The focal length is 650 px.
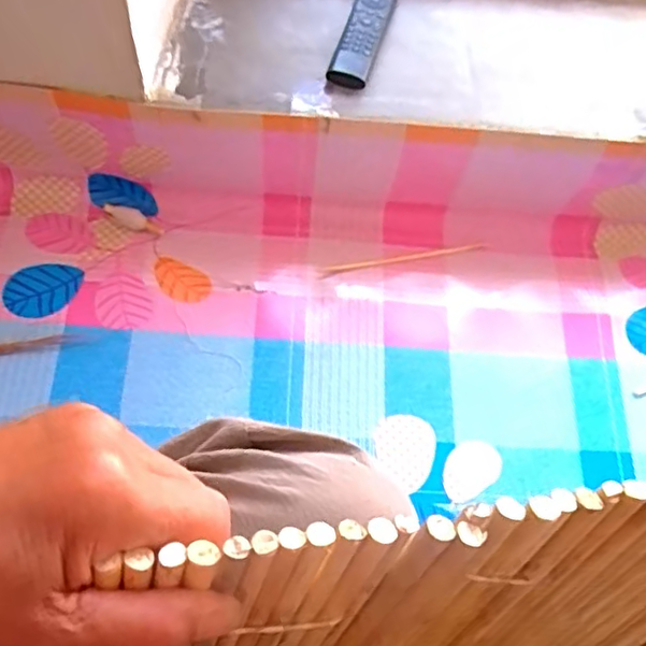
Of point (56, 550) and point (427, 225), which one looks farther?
point (427, 225)

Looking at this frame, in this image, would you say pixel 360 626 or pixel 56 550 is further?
pixel 360 626

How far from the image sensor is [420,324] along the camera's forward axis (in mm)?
760

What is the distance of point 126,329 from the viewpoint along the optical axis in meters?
0.738

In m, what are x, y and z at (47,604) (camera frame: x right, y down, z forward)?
(-0.072, 0.073, 0.161)

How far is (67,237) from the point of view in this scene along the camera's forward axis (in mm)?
782

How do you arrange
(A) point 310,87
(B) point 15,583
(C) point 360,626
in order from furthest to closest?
(A) point 310,87 > (C) point 360,626 > (B) point 15,583

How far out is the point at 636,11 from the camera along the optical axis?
0.785m

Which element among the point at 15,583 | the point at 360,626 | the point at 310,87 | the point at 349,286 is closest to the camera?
the point at 15,583

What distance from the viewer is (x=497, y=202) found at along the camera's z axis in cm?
78.9

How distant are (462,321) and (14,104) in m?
0.549

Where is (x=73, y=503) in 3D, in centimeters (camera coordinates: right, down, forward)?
(-6.5, 4.7, 16.4)

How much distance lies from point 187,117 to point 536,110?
37.5 centimetres

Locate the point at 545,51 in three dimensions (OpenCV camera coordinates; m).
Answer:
(0.246, -0.300, 0.757)

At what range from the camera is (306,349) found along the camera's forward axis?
0.741 meters

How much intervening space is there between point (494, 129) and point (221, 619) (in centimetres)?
62.3

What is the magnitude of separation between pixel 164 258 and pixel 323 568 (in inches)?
24.90

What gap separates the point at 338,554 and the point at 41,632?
86mm

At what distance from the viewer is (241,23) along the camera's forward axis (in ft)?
2.482

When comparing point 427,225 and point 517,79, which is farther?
point 427,225

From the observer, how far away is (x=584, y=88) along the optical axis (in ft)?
2.451

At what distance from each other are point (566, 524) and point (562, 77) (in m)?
0.650

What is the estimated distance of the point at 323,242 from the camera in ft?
2.610
